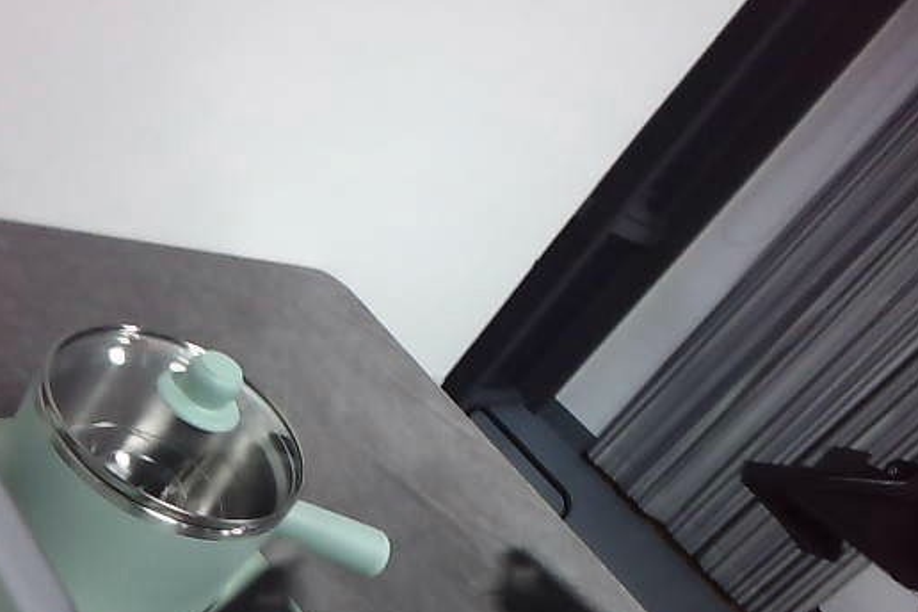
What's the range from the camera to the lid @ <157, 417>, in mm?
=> 437 mm
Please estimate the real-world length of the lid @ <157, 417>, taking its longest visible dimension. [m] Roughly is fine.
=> 0.15 m
